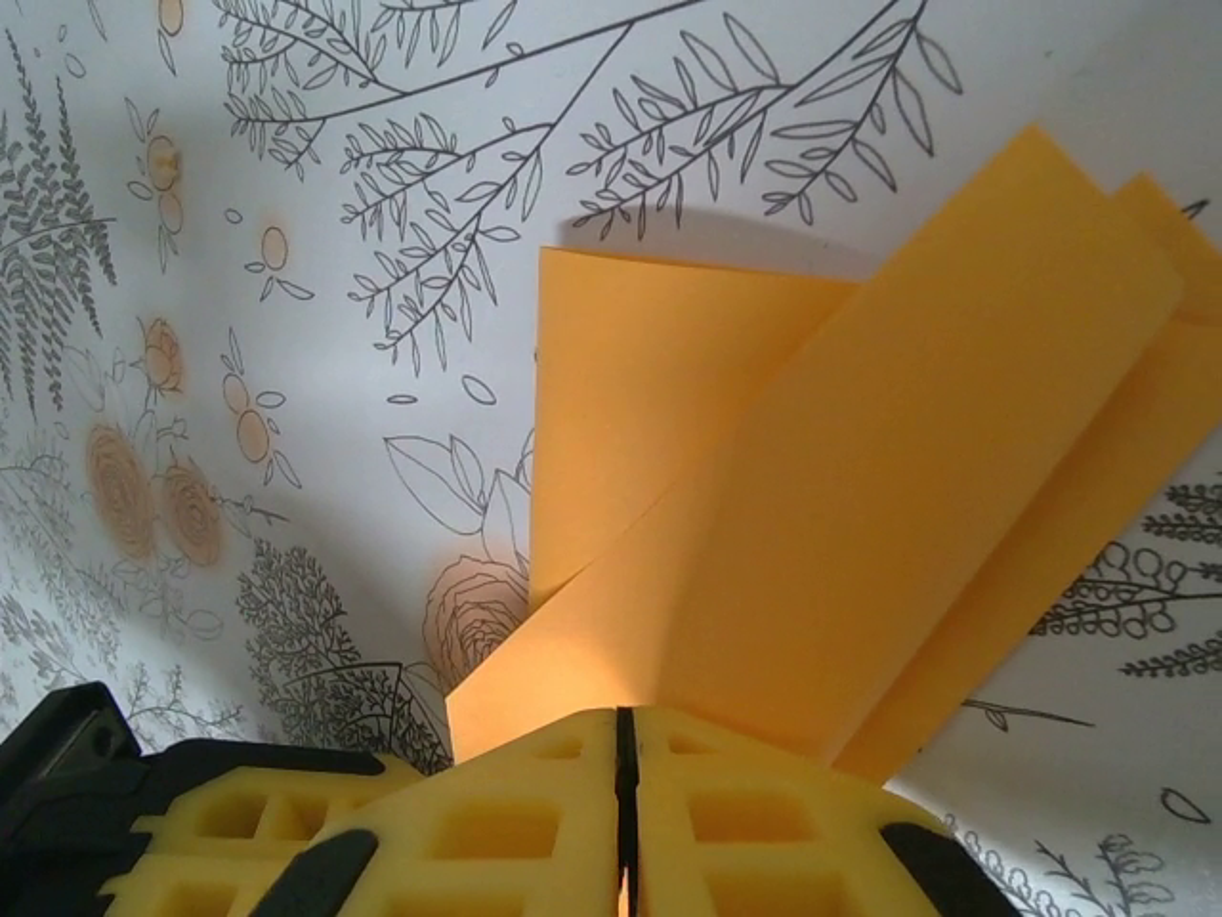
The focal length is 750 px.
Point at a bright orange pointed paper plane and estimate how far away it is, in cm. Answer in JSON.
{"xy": [821, 491], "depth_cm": 7.8}
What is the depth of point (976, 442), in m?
0.071
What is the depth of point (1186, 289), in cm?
6.4
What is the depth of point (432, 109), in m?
0.111
